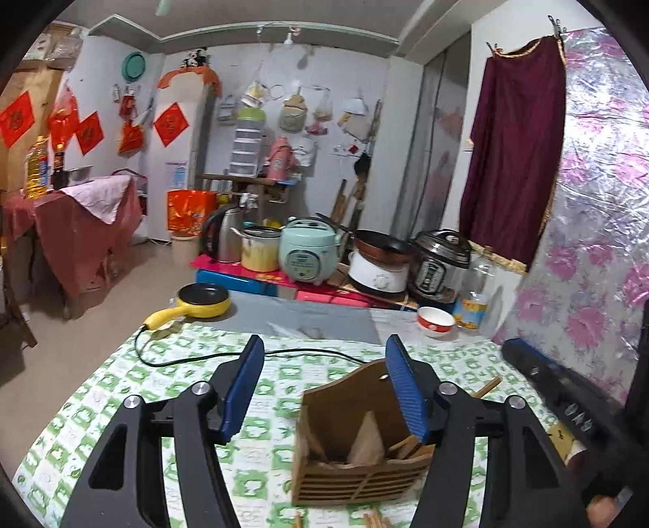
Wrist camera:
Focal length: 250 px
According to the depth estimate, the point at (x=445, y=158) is 2.01 meters from the camera.
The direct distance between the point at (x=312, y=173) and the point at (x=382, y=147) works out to 0.71 meters.
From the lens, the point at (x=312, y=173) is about 2.24 meters away.
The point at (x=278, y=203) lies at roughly 2.08 meters from the camera.
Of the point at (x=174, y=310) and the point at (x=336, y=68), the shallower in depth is the point at (x=174, y=310).
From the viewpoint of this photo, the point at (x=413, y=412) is 0.08 meters away.
